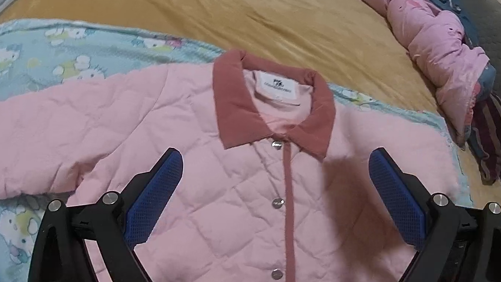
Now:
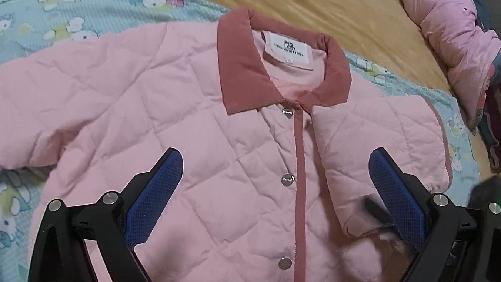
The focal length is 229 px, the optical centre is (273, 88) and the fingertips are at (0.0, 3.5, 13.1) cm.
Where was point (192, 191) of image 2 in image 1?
[195, 214]
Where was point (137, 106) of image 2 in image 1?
[145, 142]
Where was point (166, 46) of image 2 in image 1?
[168, 88]
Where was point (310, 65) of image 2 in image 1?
[297, 100]
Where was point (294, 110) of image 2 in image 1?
[283, 142]
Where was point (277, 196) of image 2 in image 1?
[269, 217]
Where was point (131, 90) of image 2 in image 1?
[139, 129]
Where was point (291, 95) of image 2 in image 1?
[280, 129]
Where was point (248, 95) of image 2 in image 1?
[241, 131]
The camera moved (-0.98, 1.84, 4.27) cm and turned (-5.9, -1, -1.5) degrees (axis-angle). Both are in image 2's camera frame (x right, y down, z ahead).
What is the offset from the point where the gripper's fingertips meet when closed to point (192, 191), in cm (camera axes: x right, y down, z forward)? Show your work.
Match in image 1: (195, 214)
Lens distortion: too large to triangulate
Depth by eye ≈ 20.6 cm
Right of the camera ≈ -8.4 cm
Down from the camera ≈ 10.6 cm
From the fingertips = (right, down, depth) - fingertips = (-8.4, 10.6, 20.6) - (0.0, 3.5, 13.1) = (-8.4, 7.1, 7.5) cm
Between the fingers? no
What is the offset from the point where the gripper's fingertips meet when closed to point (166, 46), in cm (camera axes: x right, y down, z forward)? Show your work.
Match in image 1: (168, 88)
Lens distortion: too large to triangulate
Depth by eye ≈ 27.8 cm
Right of the camera ≈ -14.3 cm
Down from the camera ≈ -5.6 cm
From the fingertips = (right, down, depth) - fingertips = (-14.3, -5.6, 27.8) - (0.0, 3.5, 13.1) = (-14.3, -9.1, 14.7) cm
Between the fingers? no
